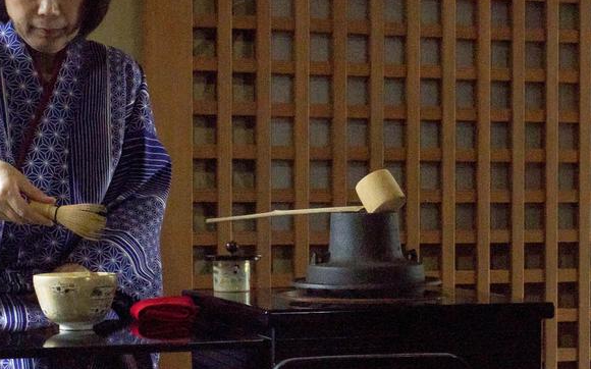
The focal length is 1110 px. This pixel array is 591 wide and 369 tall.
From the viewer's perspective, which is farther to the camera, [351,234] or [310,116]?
[310,116]

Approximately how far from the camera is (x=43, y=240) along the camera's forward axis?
2319 millimetres

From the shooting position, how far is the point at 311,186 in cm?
368

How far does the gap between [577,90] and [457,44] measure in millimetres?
476

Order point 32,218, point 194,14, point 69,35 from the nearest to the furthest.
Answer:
point 32,218 → point 69,35 → point 194,14

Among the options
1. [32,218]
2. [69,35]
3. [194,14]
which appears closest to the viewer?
[32,218]

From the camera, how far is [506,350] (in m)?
2.03

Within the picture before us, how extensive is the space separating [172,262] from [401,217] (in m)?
0.80

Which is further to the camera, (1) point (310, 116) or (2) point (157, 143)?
(1) point (310, 116)

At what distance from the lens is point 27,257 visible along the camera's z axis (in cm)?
231

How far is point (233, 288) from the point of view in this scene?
235cm

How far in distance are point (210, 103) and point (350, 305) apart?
5.44ft

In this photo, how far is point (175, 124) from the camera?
3.47 metres

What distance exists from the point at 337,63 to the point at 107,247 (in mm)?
1518

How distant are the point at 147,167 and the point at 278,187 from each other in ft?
4.02

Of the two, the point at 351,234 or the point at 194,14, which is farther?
the point at 194,14

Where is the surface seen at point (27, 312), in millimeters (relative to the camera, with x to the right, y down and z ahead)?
(-518, 247, 2153)

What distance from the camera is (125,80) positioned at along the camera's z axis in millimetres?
2480

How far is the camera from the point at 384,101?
3754 mm

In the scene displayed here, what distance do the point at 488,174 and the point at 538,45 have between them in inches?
20.0

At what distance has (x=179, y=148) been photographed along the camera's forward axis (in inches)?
137

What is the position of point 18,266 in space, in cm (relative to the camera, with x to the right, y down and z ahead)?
(-57, 17, 230)

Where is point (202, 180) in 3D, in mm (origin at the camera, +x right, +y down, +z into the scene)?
(-298, -11, 3567)
